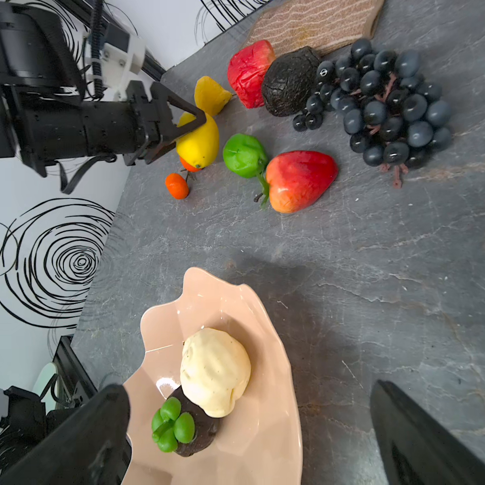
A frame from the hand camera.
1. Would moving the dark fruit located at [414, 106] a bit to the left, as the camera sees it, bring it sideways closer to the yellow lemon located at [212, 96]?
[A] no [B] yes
B
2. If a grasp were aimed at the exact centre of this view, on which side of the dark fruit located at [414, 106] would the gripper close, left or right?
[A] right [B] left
B
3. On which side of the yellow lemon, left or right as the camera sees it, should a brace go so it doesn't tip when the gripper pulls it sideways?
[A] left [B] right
B
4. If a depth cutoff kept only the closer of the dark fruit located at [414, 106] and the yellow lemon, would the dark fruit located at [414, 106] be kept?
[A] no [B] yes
B
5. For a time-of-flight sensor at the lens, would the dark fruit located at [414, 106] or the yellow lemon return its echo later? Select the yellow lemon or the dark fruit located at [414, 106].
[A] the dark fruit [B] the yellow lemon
B
